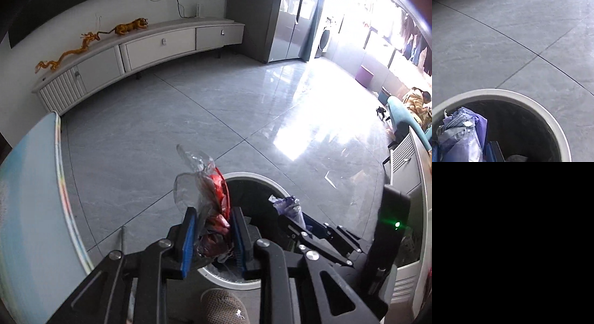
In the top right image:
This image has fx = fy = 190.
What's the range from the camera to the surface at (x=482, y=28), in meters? 0.882 meters
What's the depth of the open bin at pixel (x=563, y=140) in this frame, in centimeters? 23.4 centimeters
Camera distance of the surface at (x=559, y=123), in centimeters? 53.0 centimeters
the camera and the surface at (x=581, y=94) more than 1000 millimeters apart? no
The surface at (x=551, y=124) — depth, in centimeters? 24.9 centimeters
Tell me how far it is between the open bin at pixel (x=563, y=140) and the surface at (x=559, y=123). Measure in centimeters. 30.8 centimeters
